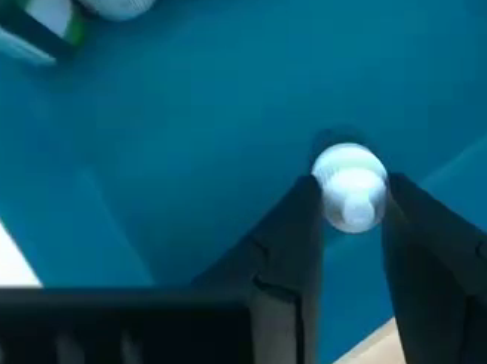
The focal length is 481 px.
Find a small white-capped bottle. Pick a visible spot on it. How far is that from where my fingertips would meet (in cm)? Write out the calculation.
Where the fingertips would meet: pixel (357, 199), depth ≈ 11.0 cm
Small white-capped bottle: pixel (350, 187), depth ≈ 9.9 cm
Forward = object depth - fingertip depth = 9.9 - 11.0 = -1.1 cm
Right of the fingertips ≈ -0.2 cm
Down from the fingertips ≈ -0.4 cm
Total distance = √(forward² + right² + down²) = √((-1.1)² + (-0.2)² + (-0.4)²) = 1.2 cm
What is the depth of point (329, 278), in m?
0.20
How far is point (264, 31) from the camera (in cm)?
21.6
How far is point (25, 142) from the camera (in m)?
0.17
